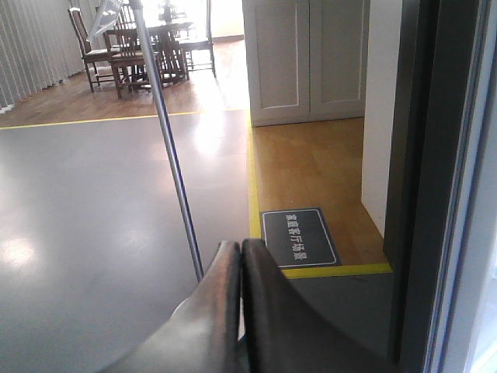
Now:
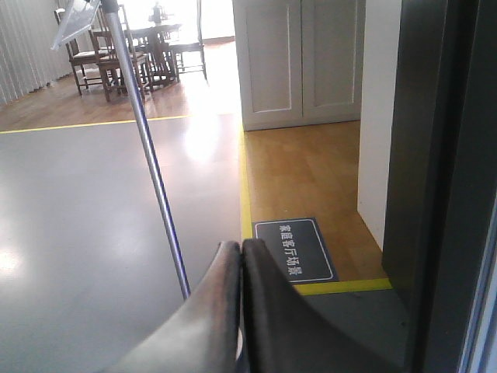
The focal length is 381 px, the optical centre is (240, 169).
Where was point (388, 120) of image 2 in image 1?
[390, 113]
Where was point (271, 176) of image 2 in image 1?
[278, 169]
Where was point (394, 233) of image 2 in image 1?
[394, 219]
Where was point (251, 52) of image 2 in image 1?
[260, 50]
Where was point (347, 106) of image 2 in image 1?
[353, 102]
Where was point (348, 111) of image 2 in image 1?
[354, 108]
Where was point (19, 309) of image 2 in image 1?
[41, 288]
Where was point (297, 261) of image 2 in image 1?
[302, 247]
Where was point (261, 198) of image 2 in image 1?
[268, 190]
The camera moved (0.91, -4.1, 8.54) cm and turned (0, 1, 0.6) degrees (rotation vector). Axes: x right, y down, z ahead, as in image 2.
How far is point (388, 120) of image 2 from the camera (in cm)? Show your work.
Same point in image 1: (390, 113)
Lens distortion: small
With the camera's turn undone = (390, 113) rotated by (0, -1, -0.6) degrees = (382, 112)
Disparity in y = 112 − 120 = -8 px, too small to triangulate
Depth ≈ 134.5 cm
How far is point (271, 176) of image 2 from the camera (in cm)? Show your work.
Same point in image 1: (278, 169)
Lens distortion: small
With the camera's turn undone = (278, 169) rotated by (0, -1, -0.6) degrees = (271, 169)
Disparity in y = 169 − 176 = -7 px, too small to triangulate
Depth ≈ 226.4 cm
